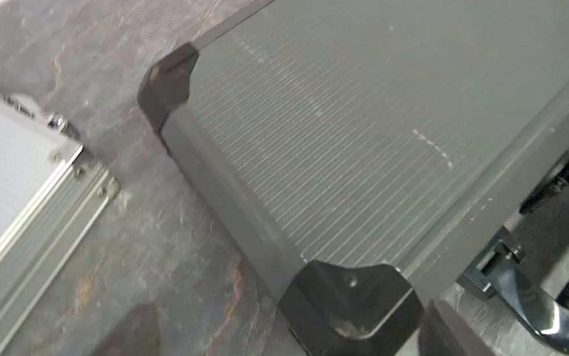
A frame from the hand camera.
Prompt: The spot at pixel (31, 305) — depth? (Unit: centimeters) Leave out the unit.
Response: 29.2

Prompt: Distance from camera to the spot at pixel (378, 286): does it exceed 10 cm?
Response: Yes

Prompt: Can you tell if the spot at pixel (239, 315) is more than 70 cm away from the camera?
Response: No

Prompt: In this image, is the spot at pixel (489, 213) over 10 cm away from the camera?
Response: Yes

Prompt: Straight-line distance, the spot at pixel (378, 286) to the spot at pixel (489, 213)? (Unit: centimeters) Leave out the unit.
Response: 6.7

